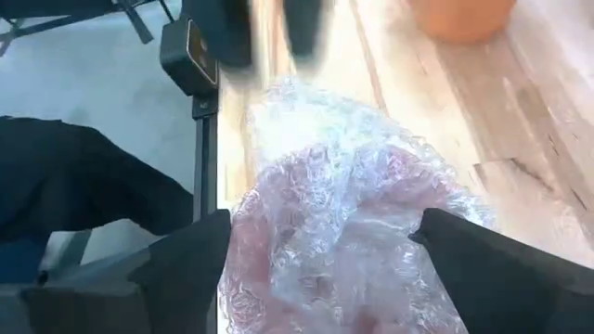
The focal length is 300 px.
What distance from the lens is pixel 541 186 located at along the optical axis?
0.183 metres

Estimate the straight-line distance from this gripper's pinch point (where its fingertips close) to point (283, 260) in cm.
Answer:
2.8

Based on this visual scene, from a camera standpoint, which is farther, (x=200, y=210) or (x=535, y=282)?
(x=200, y=210)

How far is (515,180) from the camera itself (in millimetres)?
188

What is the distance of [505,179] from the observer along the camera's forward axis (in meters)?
0.189

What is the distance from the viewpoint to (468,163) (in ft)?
0.650

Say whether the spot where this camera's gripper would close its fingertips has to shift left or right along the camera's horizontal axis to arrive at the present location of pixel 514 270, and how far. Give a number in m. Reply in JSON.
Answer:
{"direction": "right", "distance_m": 0.038}

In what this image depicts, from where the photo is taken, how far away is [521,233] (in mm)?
176

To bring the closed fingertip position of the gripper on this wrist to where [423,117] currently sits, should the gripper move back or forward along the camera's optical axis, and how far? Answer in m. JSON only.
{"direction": "forward", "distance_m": 0.108}

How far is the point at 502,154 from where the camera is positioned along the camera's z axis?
7.69 inches

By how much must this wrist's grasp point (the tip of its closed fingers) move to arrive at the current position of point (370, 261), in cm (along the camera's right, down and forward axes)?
(2.0, 2.0, 1.4)

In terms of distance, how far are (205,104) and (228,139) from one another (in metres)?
0.044

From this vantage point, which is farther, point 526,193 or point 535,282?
point 526,193

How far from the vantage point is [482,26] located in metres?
0.226

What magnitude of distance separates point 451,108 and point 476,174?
5.2 cm

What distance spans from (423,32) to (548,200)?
152 millimetres

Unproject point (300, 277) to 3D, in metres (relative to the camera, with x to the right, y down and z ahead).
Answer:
(0.001, 0.044, 0.122)

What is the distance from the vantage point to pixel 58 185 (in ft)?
1.457

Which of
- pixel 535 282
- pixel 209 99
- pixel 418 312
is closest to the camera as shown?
pixel 535 282

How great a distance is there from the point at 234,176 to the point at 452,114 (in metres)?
0.166

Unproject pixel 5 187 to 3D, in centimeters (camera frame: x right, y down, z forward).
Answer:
(-39.1, 2.6, 39.8)

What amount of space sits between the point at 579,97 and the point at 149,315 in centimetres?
26.6

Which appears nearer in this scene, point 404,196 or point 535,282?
point 535,282

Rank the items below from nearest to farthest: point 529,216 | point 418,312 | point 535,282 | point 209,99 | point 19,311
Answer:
point 19,311, point 535,282, point 418,312, point 529,216, point 209,99

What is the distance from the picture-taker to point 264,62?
0.267m

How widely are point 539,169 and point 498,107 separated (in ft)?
0.162

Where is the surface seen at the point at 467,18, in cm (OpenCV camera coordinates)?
(12.7, -11.3, 22.4)
